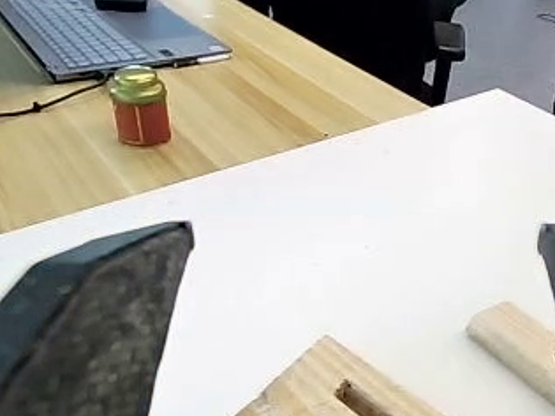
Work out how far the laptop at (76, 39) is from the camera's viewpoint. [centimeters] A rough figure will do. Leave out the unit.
73
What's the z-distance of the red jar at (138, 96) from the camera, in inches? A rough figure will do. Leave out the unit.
21
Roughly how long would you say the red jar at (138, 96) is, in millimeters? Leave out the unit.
78
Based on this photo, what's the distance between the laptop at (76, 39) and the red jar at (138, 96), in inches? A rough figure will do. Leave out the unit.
11
